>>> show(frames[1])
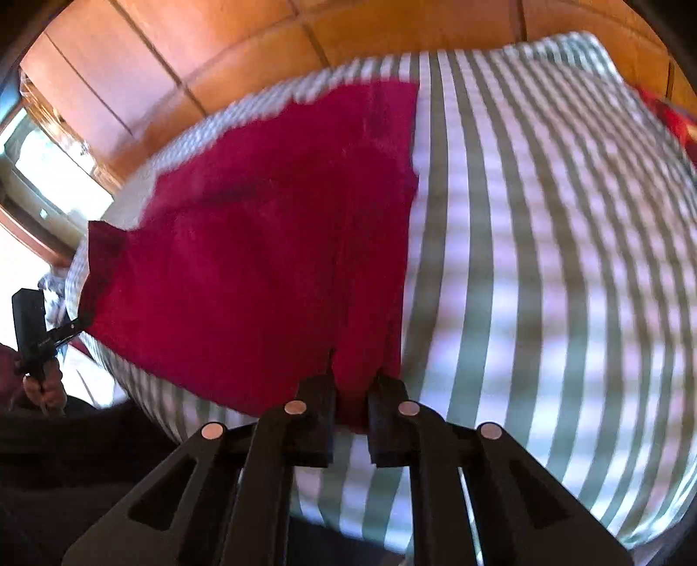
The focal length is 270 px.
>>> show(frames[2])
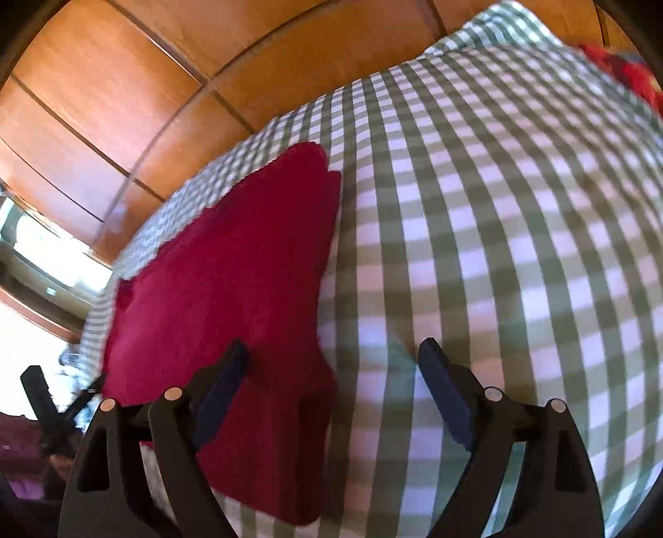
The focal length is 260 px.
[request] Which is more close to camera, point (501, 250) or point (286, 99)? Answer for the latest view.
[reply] Point (501, 250).
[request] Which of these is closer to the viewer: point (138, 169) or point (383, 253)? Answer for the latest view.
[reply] Point (383, 253).
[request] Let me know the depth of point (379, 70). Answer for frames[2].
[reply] 32.6 centimeters.
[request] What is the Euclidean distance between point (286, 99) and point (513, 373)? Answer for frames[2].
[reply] 51.1 centimeters.
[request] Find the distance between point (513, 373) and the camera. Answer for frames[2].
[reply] 8.9 centimeters.
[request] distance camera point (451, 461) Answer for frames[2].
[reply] 8.4 centimeters.
